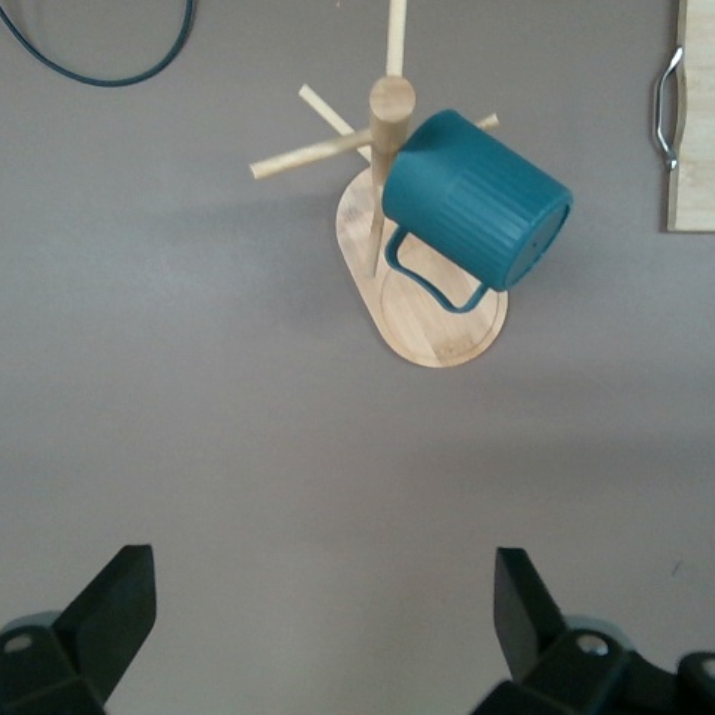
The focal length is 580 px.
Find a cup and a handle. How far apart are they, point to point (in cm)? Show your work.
Cup: at (461, 192), depth ≈ 34.6 cm
Handle: at (669, 149), depth ≈ 57.4 cm
Difference across the image ≈ 27.3 cm
Depth difference = 57.4 − 34.6 = 22.8 cm
Distance = √(difference across the image² + depth difference²) = √(27.3² + 22.8²) = 35.6 cm
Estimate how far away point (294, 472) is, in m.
0.620
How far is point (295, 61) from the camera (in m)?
0.581
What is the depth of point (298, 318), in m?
0.604
